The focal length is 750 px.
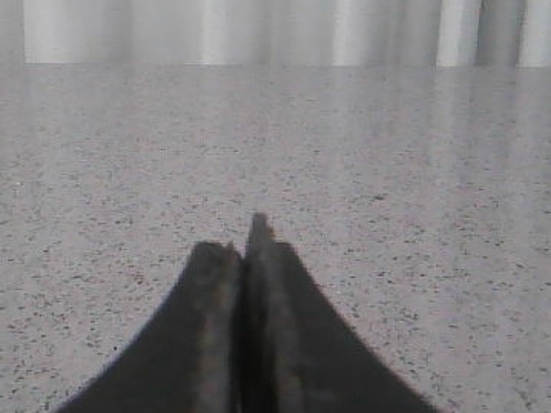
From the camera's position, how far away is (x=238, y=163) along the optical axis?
48.3cm

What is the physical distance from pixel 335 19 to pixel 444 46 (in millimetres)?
114

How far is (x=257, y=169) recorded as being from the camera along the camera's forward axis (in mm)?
472

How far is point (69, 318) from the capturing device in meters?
0.31

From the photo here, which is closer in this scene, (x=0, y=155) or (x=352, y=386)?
(x=352, y=386)

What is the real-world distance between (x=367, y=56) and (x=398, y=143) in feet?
0.81

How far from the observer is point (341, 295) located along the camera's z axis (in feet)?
1.10

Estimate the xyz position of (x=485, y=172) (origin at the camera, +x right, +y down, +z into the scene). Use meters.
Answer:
(0.132, -0.022, 0.479)

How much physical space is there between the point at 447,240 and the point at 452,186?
0.08 metres

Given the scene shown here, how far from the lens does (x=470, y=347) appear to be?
0.30m

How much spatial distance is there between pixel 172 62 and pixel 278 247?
2.141 feet

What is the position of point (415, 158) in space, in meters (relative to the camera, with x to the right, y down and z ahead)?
(0.091, -0.031, 0.496)

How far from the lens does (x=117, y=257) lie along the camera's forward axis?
361 millimetres

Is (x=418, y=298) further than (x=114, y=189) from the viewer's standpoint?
No

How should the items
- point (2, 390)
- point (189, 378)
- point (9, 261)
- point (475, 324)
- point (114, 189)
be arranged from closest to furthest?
point (189, 378) < point (2, 390) < point (475, 324) < point (9, 261) < point (114, 189)

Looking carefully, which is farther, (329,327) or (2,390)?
(2,390)

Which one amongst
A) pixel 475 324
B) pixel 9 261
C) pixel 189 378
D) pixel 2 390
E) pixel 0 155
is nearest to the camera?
pixel 189 378

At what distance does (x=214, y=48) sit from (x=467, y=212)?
0.39 metres

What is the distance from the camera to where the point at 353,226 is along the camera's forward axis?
0.40 metres

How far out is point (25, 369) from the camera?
281mm

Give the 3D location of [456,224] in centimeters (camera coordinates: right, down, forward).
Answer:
(9.5, 0.9, 40.5)

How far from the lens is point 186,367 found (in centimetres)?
8.1

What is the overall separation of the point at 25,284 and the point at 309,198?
0.17m
